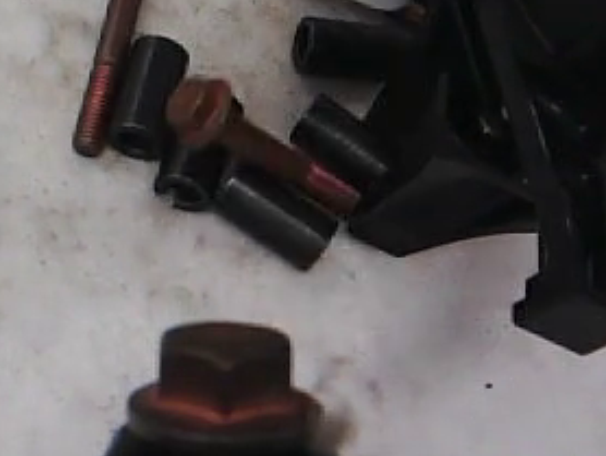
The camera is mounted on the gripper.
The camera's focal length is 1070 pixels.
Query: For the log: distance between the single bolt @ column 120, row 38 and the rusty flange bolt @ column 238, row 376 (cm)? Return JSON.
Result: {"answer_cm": 22.9}
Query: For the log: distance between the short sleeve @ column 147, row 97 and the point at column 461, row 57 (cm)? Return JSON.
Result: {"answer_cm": 8.9}
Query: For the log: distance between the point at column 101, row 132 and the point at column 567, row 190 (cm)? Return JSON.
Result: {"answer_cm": 13.2}
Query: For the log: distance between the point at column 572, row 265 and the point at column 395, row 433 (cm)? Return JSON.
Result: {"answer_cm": 9.4}
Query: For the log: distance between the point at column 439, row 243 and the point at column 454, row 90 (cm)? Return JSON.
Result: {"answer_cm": 6.0}
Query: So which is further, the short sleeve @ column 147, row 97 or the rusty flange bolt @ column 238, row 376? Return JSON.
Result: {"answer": "short sleeve"}
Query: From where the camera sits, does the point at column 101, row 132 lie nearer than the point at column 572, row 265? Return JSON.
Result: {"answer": false}
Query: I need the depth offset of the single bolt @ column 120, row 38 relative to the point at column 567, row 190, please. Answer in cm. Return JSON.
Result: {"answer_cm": 7.5}
